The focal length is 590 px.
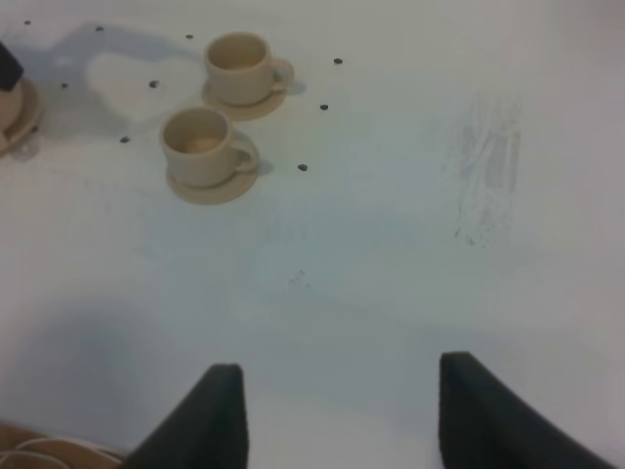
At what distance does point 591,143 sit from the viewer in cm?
48.0

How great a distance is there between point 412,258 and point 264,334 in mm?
120

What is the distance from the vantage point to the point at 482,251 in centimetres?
42.4

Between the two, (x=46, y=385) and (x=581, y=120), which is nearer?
(x=46, y=385)

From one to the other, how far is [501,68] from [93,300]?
1.318 ft

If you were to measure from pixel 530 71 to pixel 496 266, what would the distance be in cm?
21.9

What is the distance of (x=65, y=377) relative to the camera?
384 millimetres

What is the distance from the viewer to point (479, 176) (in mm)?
466

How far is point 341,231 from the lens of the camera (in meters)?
0.441

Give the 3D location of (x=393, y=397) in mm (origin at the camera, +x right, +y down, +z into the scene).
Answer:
(50, 97, 363)

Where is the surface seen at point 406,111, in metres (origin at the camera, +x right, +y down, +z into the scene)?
(0.083, -0.110, 0.514)

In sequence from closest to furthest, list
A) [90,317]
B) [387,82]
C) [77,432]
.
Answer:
[77,432]
[90,317]
[387,82]

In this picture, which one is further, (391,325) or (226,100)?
(226,100)

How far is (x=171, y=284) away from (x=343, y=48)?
0.294m

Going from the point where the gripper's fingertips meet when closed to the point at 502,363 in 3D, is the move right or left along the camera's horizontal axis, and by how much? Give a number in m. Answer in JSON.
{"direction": "right", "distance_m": 0.115}

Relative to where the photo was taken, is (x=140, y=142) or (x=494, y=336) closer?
(x=494, y=336)

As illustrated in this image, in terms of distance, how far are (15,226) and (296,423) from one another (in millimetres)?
272

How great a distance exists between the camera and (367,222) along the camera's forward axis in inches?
17.49

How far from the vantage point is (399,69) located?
0.548 meters

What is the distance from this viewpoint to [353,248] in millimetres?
431

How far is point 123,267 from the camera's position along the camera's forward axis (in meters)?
0.432

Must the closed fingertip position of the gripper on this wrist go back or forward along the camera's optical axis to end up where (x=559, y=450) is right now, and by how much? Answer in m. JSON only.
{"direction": "back", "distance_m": 0.032}

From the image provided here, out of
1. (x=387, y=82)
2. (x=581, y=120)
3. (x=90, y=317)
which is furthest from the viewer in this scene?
(x=387, y=82)

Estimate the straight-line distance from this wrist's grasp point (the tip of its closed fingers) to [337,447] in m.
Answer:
0.245

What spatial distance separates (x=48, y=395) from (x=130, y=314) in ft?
0.231

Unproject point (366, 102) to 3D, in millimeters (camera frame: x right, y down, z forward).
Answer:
(49, -121, 524)

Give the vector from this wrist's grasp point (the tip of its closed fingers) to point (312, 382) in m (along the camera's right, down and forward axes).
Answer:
(-0.004, 0.060, 0.252)
